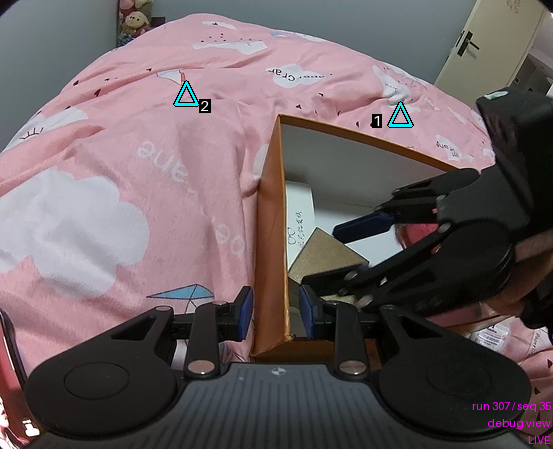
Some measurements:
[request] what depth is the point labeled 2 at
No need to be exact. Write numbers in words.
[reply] Three hundred millimetres
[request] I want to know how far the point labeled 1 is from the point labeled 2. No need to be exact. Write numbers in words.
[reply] Six hundred four millimetres
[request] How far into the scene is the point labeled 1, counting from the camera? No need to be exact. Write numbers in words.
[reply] Six hundred thirty-three millimetres
